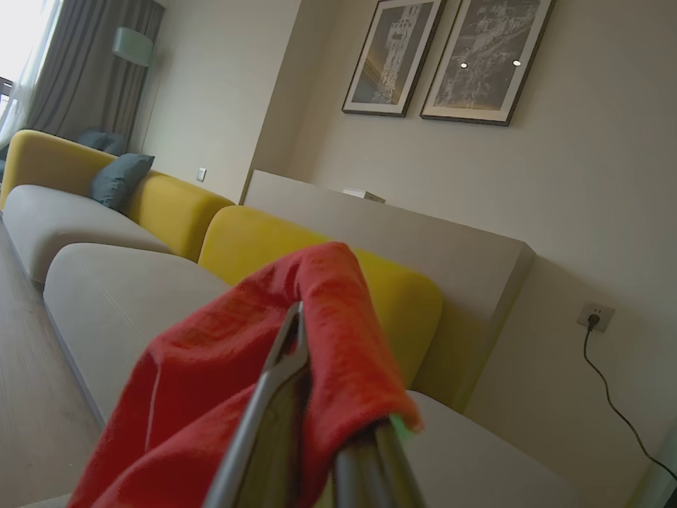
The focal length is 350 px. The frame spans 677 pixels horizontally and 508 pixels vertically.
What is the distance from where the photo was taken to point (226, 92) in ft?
7.005

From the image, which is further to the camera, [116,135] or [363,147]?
[116,135]

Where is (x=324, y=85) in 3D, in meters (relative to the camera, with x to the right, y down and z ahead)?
(-0.082, -0.995, 2.052)

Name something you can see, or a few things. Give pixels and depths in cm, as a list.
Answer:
- yellow-backed sofa [166, 205]: 174.8 cm

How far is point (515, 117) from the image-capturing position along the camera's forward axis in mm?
1387

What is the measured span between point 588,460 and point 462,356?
483mm

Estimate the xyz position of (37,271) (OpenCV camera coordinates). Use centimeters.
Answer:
(-113.4, 6.8, 121.7)

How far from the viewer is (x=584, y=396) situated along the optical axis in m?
1.092

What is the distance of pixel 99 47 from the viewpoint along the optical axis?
101.50 inches

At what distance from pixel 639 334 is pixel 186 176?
236.6 centimetres

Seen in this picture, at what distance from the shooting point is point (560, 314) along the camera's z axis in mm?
1175

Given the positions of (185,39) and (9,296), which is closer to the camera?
(9,296)

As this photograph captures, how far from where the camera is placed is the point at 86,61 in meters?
2.545

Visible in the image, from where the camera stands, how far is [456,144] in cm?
152.9

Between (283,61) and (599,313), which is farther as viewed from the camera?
(283,61)

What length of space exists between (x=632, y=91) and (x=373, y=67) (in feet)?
3.752

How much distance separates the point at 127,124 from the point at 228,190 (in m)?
1.690

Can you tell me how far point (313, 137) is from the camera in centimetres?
205.2
